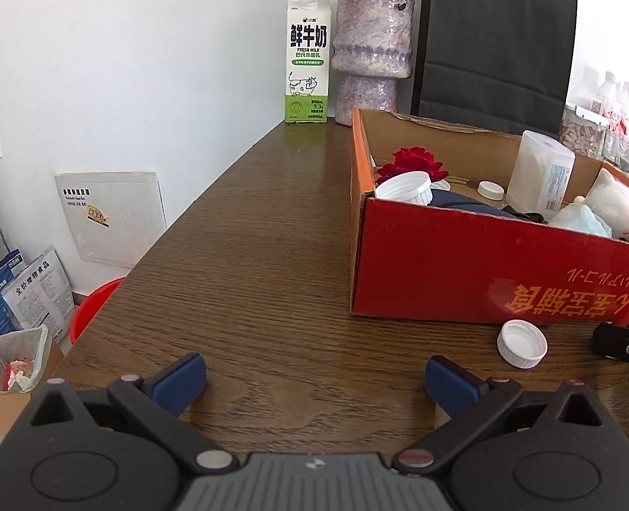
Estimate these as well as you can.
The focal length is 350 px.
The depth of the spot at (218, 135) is 709 mm.
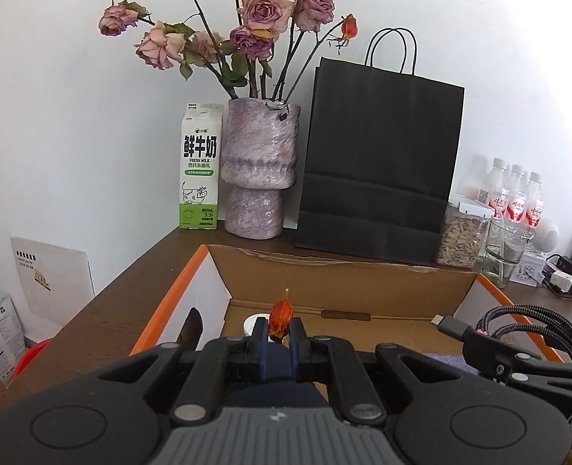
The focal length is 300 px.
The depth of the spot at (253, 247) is 507 mm.
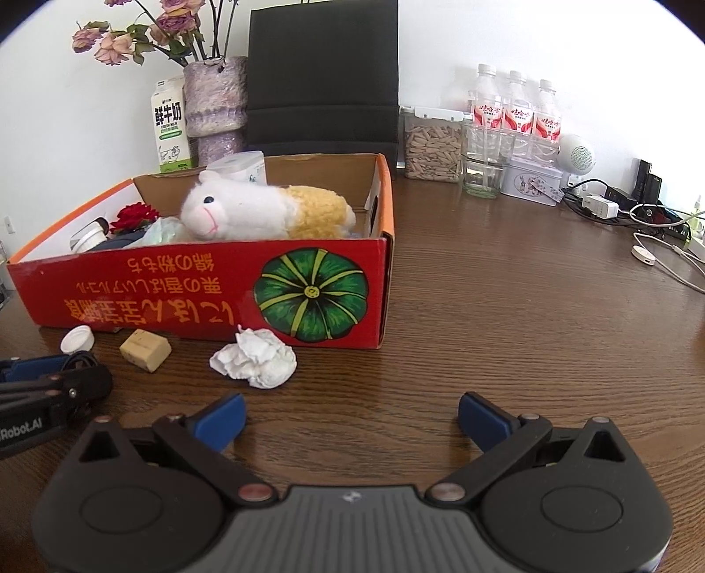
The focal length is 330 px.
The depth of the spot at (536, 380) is 170 mm.
